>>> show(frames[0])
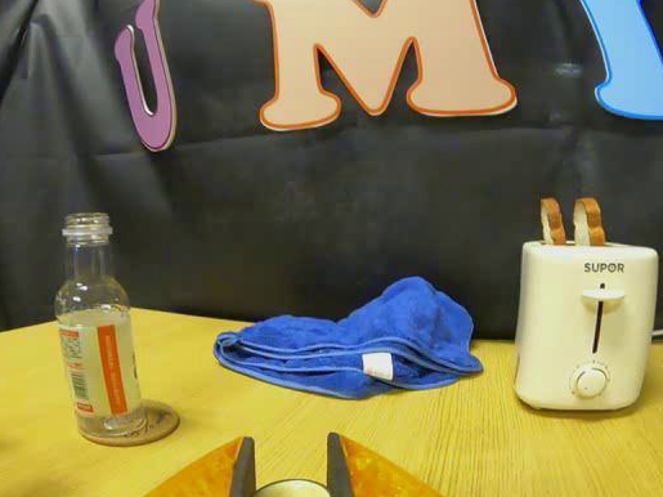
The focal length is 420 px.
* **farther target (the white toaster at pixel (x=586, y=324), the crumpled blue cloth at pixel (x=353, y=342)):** The crumpled blue cloth.
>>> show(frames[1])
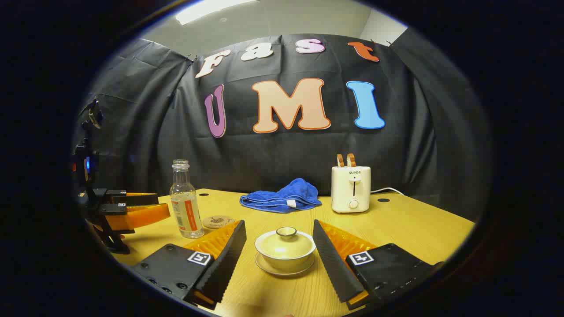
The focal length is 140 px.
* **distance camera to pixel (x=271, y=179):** 0.736 m.
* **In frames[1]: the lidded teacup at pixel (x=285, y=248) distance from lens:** 0.151 m.
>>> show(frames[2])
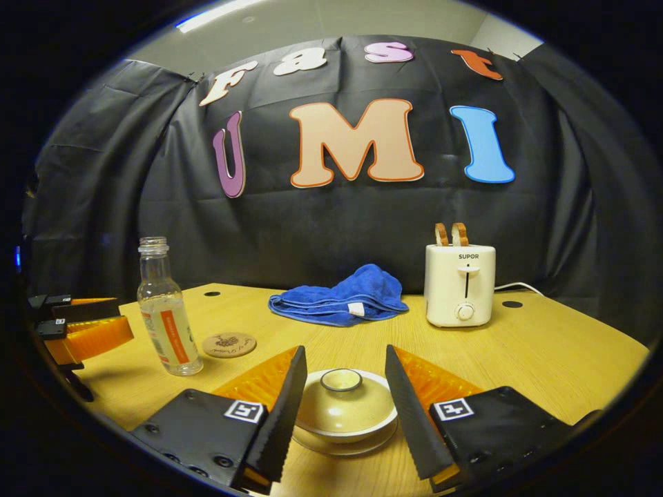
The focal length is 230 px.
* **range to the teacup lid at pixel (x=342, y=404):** 0.108 m.
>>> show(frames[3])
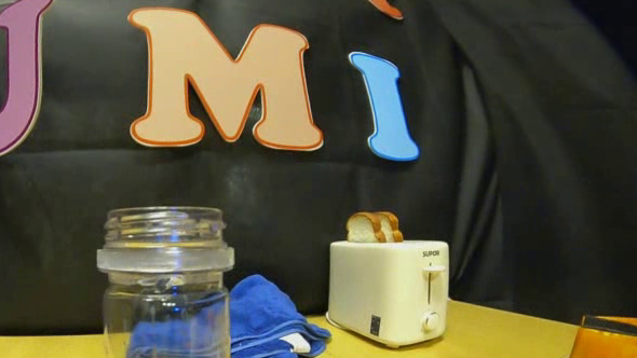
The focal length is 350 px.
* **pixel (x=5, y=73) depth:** 0.390 m.
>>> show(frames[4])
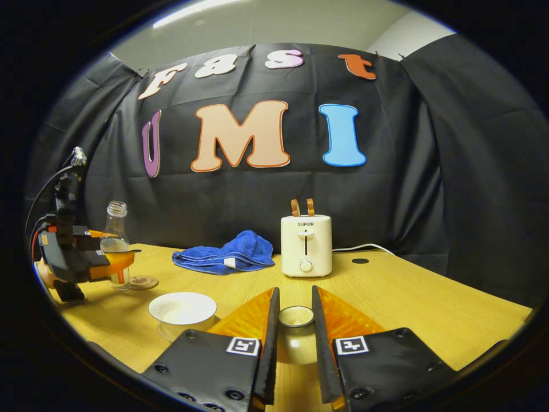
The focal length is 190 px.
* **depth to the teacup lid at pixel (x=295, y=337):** 0.087 m.
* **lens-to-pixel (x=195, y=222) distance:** 0.722 m.
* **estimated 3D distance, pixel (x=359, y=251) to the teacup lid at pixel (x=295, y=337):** 0.672 m.
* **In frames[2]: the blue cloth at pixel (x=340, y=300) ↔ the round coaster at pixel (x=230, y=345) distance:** 0.279 m.
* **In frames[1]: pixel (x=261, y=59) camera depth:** 0.691 m.
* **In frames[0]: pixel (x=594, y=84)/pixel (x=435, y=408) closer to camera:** Pixel (x=435, y=408).
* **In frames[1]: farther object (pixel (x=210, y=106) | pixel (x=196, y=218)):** Pixel (x=210, y=106).
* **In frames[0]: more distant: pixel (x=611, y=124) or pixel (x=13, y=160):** Pixel (x=13, y=160).
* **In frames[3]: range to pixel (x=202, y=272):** 0.085 m.
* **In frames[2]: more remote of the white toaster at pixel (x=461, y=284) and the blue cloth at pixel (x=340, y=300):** The blue cloth.
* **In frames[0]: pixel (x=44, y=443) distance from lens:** 0.249 m.
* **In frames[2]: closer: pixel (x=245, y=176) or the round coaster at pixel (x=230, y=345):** The round coaster at pixel (x=230, y=345).
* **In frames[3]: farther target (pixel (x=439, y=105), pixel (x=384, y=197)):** Pixel (x=439, y=105).
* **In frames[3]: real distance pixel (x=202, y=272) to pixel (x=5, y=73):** 0.607 m.
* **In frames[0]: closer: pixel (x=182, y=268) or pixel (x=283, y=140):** Pixel (x=283, y=140).
